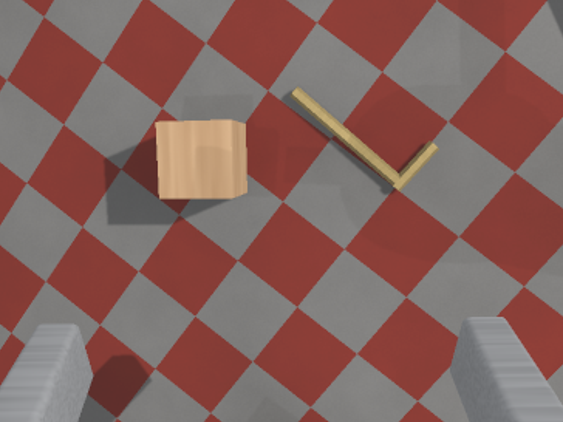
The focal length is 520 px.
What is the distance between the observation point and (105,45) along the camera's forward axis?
22.2cm

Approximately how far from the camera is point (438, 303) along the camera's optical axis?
21.7cm

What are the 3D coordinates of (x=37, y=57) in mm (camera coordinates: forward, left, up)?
(226, 106, 66)

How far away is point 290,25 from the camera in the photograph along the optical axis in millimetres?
212

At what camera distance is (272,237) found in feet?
0.729

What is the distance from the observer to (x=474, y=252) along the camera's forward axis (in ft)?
0.698

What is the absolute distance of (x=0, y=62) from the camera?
0.229 metres

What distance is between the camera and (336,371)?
225 millimetres

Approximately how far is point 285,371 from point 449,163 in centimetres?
11.2

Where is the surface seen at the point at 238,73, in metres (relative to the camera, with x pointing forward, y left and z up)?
(0.217, 0.018, 0.056)

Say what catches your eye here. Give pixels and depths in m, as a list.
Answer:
- block (201,158): 0.193 m
- hex key (361,147): 0.209 m

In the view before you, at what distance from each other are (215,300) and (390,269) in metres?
0.076

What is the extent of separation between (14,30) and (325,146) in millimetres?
144

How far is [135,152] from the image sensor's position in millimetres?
226
